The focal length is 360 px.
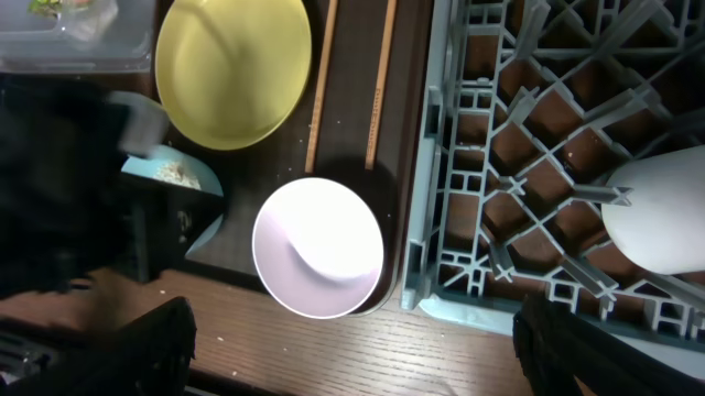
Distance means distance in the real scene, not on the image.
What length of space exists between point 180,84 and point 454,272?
0.344 metres

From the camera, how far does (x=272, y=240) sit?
1.079ft

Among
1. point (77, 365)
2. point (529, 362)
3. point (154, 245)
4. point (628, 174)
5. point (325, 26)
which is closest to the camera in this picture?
point (77, 365)

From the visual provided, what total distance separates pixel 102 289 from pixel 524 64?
53.4 cm

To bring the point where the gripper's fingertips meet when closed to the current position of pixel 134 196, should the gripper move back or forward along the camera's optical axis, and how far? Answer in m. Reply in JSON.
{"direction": "forward", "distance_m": 0.144}

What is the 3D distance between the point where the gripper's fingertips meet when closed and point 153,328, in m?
0.046

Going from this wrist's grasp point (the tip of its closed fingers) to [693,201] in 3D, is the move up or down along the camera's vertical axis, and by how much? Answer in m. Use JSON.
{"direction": "up", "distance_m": 0.032}

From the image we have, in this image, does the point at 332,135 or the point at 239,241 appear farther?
the point at 239,241

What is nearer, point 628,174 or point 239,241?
point 628,174

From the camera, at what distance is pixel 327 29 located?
33.5 cm

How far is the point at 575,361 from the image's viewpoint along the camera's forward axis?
71 millimetres

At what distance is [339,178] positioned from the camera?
34.0 centimetres

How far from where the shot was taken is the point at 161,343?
7.9cm

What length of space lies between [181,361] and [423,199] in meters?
0.162

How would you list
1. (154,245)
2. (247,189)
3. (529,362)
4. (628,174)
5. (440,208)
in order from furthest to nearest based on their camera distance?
(247,189), (440,208), (154,245), (628,174), (529,362)

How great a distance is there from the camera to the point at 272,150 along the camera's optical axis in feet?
1.186

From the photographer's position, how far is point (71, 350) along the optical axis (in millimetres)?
458

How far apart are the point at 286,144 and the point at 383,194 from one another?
0.110 m

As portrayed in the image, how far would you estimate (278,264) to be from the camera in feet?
1.087

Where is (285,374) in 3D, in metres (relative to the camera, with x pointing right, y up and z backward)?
(-0.067, -0.187, -0.374)

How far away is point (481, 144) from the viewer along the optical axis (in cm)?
29.1

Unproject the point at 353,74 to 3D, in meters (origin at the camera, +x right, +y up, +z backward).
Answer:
(0.004, 0.113, -0.330)

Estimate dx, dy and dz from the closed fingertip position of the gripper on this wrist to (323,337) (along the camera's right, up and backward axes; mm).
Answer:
(-26, -107, -263)

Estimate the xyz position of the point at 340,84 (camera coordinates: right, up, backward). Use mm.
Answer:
(-8, 105, -335)

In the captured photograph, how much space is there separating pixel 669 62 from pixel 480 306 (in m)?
0.219

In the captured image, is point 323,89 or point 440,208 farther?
point 323,89

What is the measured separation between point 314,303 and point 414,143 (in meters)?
0.167
